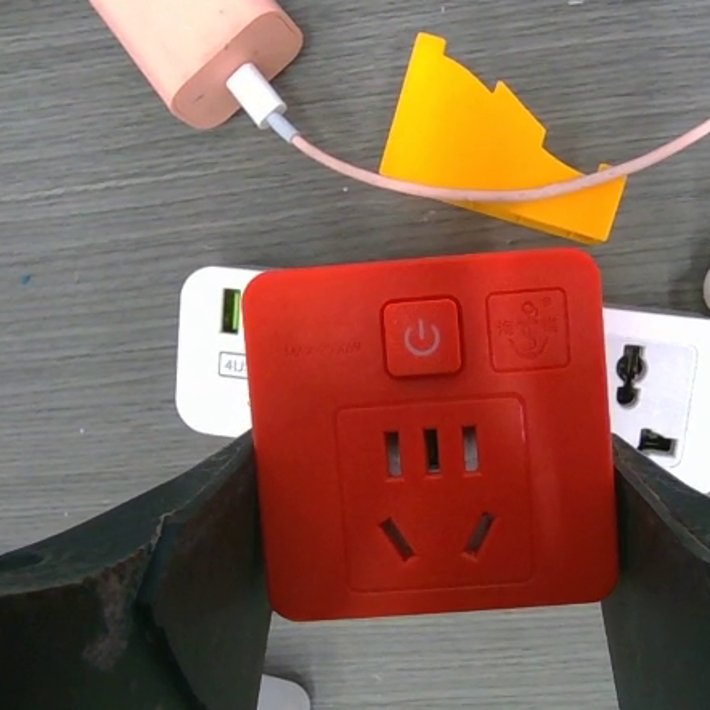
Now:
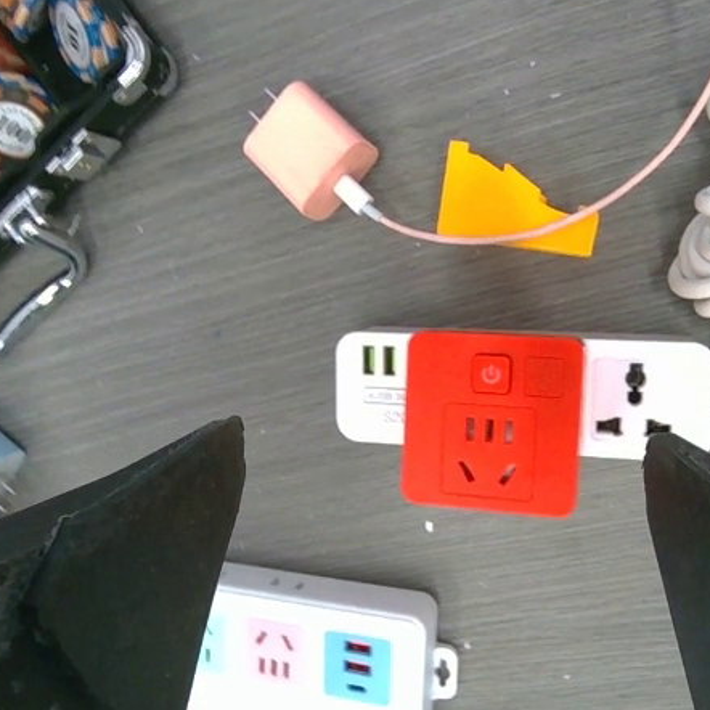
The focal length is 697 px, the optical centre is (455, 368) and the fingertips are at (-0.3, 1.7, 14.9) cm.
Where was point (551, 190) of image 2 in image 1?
[552, 138]
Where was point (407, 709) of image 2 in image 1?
out of view
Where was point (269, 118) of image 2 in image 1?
out of view
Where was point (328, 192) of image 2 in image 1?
[218, 86]
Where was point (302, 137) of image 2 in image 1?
out of view
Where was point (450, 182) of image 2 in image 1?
[409, 98]
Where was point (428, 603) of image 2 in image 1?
[297, 698]
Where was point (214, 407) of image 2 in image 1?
[10, 385]
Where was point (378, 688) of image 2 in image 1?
out of view
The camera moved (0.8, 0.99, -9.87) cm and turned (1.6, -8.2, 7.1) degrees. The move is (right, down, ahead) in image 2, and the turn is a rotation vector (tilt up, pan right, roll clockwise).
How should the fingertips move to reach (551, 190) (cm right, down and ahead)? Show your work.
In image 1: (552, 138)
Lens distortion: small
With the camera's turn undone = (552, 138) rotated by (-1.6, 8.2, -7.1) degrees = (626, 137)
Parallax in x = 626 - 551 = 75 px
Pixels from centre = 626 - 455 = 171 px
Depth = (focal length * move right - pixels from centre * move ahead) / parallax = (697 * 0.8 - 171 * (-9.87)) / 75 = (557.6 - (-1687.77)) / 75 = 2245.37 / 75 = 29.9 cm
Right of the camera = (x - centre x) * depth / focal length = (551 - 455) * 29.9 / 697 = 4.1 cm
Down from the camera = (y - centre y) * depth / focal length = (190 - 368) * 29.9 / 697 = -7.6 cm
From the fingertips = (right, down, depth) - fingertips = (4.1, -7.6, 29.9) - (-0.3, 1.7, 14.9) = (4.4, -9.3, 15.0) cm
If I closed now, would that point be between the fingertips? no
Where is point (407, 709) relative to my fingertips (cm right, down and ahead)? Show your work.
In image 1: out of view, so can't triangulate
Depth by eye ≈ 31.8 cm
Right of the camera = (x - centre x) * depth / focal length = (407 - 455) * 31.8 / 697 = -2.2 cm
Down from the camera = (y - centre y) * depth / focal length = (709 - 368) * 31.8 / 697 = 15.6 cm
From the fingertips = (right, down, depth) - fingertips = (-2.2, 15.6, 31.8) - (-0.3, 1.7, 14.9) = (-1.9, 13.9, 16.9) cm
If I closed now, would that point be between the fingertips? no
